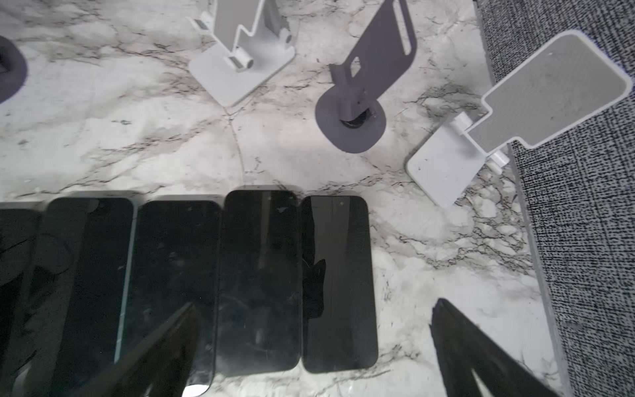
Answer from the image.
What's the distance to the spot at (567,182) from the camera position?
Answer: About 285mm from the camera.
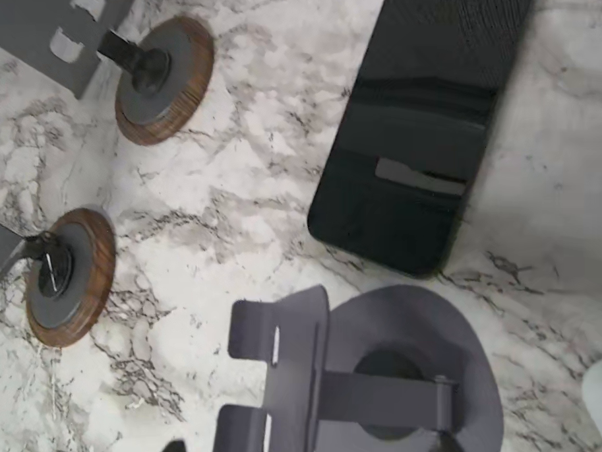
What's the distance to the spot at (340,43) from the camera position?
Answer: About 248mm from the camera.
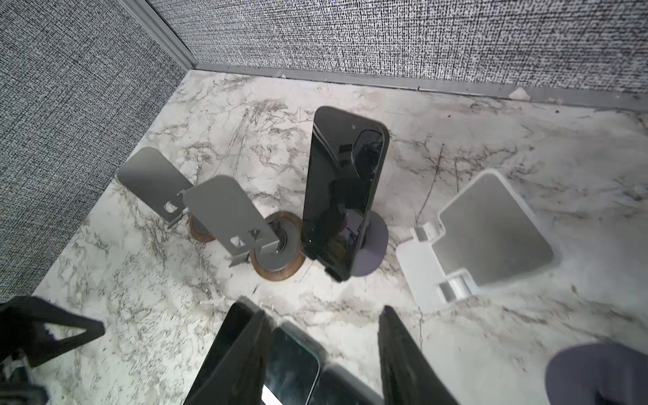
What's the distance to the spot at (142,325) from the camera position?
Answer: About 370mm from the camera.
